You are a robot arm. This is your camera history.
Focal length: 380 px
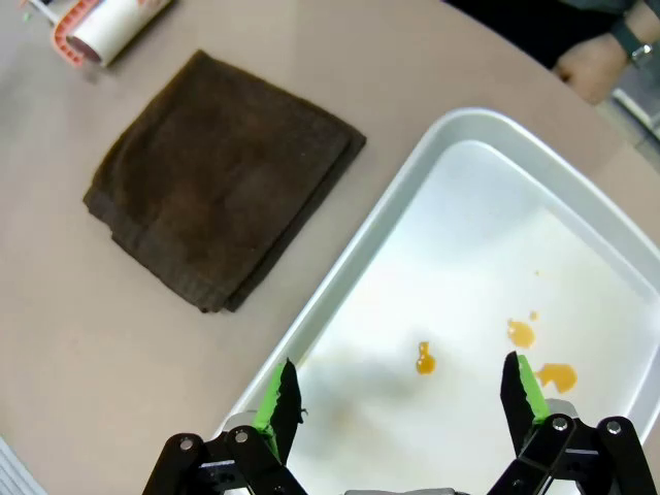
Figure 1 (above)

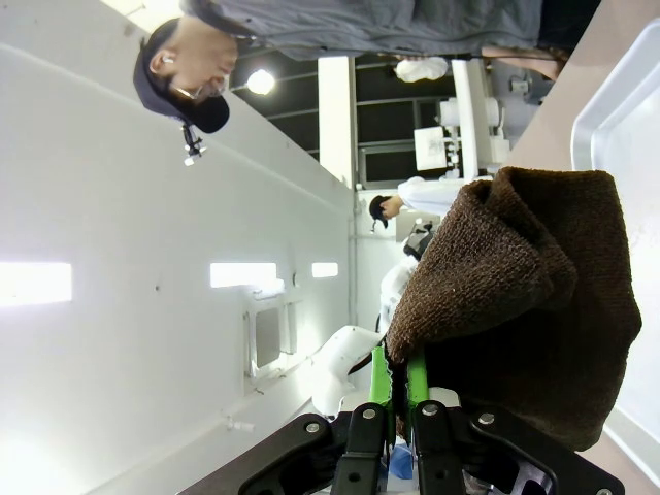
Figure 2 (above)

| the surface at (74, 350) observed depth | 56.3 inches |
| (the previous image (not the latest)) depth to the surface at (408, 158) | 10.2 inches |
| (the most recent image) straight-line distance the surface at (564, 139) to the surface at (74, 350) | 74.3 inches |
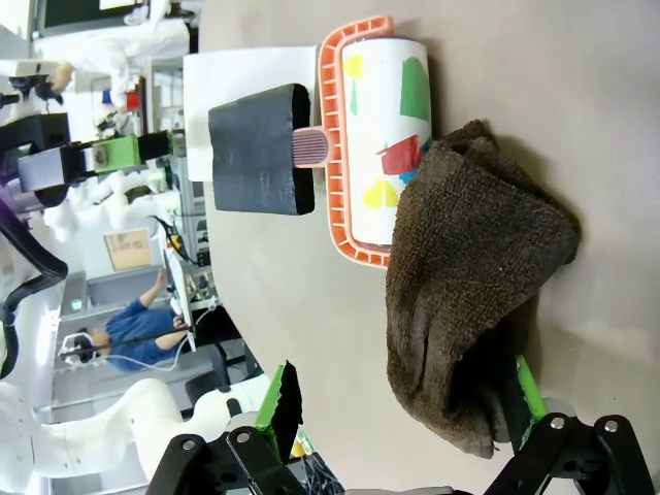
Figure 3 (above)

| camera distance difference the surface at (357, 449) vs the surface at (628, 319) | 9.0 inches |
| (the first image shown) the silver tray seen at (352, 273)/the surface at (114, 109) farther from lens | the surface at (114, 109) |
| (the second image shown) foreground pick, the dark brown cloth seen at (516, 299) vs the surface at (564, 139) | the dark brown cloth seen at (516, 299) |
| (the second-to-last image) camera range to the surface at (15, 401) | 42.0 inches |
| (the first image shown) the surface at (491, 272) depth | 9.7 inches |
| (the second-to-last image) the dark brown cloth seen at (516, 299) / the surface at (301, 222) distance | 165.7 inches |
